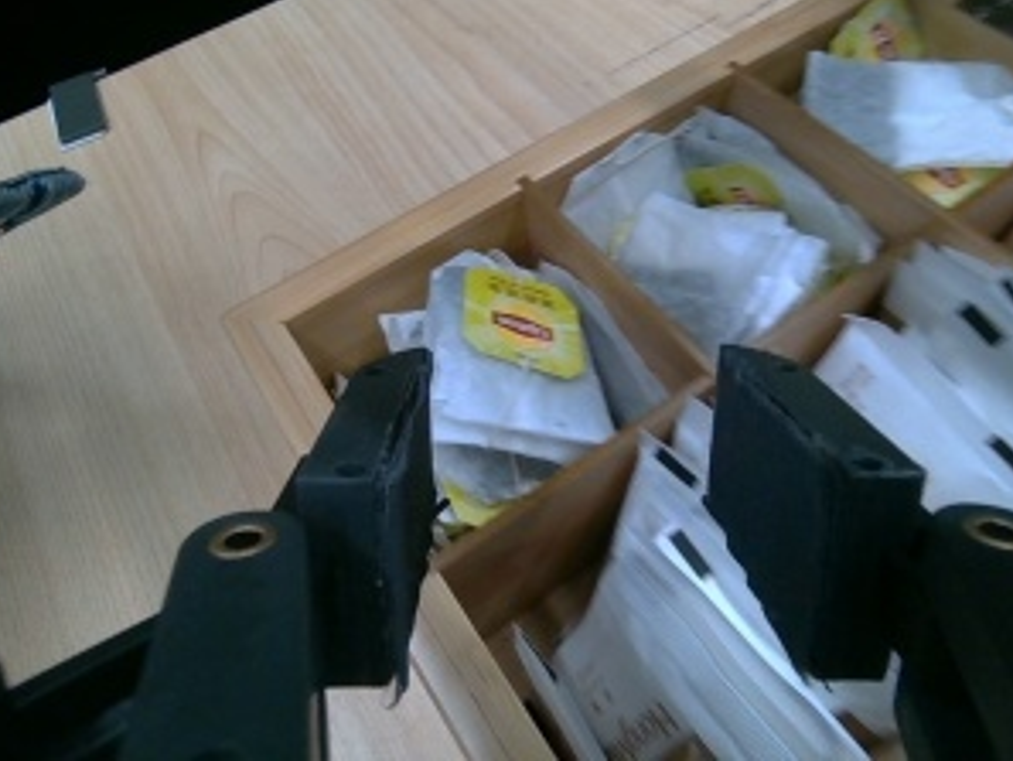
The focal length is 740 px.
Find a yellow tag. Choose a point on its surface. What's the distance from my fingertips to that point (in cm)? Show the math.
Where the fingertips would meet: pixel (569, 394), depth: about 11.2 cm
Yellow tag: pixel (520, 315), depth: about 16.7 cm
Forward = object depth - fingertip depth = 16.7 - 11.2 = 5.5 cm
Right of the fingertips: about -0.7 cm
Down from the fingertips: about -1.4 cm
Straight-line distance = sqrt(forward^2 + right^2 + down^2) = sqrt(5.5^2 + (-0.7)^2 + (-1.4)^2) = 5.7 cm
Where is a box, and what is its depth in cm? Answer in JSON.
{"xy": [520, 568], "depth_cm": 15.4}
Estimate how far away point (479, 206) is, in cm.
18.2
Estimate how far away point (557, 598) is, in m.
0.172
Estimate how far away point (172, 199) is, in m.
0.301
